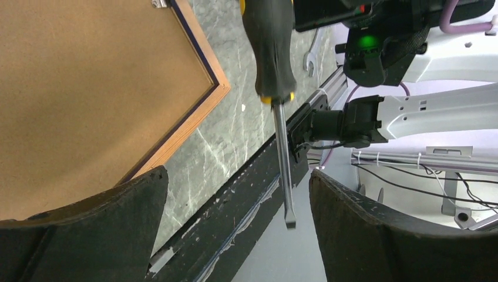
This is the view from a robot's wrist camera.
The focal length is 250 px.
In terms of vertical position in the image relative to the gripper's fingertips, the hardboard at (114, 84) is further up.
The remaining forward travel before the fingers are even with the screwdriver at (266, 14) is 22 millimetres.
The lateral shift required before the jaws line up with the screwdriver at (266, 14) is 13 millimetres to the right.
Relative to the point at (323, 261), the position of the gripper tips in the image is higher.
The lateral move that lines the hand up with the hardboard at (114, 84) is 107 millimetres to the left.
